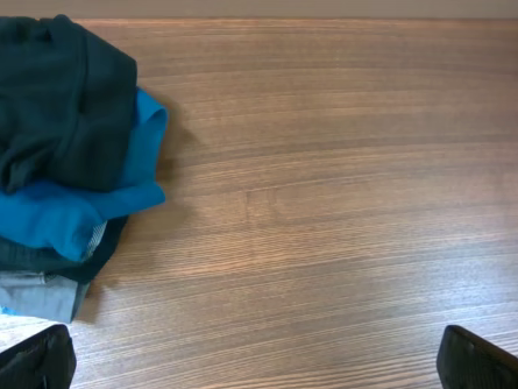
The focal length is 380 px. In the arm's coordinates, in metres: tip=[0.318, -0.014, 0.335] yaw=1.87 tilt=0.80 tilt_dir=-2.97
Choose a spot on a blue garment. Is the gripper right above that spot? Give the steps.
Blue garment: at (38, 216)
Where the gripper would land: (215, 341)
Offset right in the image ≈ -0.154 m
Offset up in the image ≈ 0.096 m
Image right, in the arm's axes = (cos(yaw), sin(yaw)) = (cos(1.87), sin(1.87)) = (-0.295, 0.956)
Image up, in the arm's axes = (-sin(yaw), cos(yaw)) = (-0.956, -0.295)
Move = offset right × image right + offset up × image up = -0.154 × (-0.295, 0.956) + 0.096 × (-0.956, -0.295) = (-0.046, -0.176) m
Target = tip + move = (0.318, -0.014) + (-0.046, -0.176) = (0.272, -0.190) m
Length of the move = √((-0.046)² + (-0.176)²) = 0.182 m
Lined up (within 0.02 m)? 0.182 ≥ 0.02, so no
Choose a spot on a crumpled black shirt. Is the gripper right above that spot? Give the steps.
Crumpled black shirt: at (4, 98)
Where the gripper would land: (215, 341)
Offset right in the image ≈ -0.187 m
Offset up in the image ≈ 0.185 m
Image right, in the arm's axes = (cos(yaw), sin(yaw)) = (cos(1.87), sin(1.87)) = (-0.295, 0.956)
Image up, in the arm's axes = (-sin(yaw), cos(yaw)) = (-0.956, -0.295)
Move = offset right × image right + offset up × image up = -0.187 × (-0.295, 0.956) + 0.185 × (-0.956, -0.295) = (-0.122, -0.233) m
Target = tip + move = (0.318, -0.014) + (-0.122, -0.233) = (0.196, -0.247) m
Length of the move = √((-0.122)² + (-0.233)²) = 0.263 m
Lined up (within 0.02 m)? 0.263 ≥ 0.02, so no
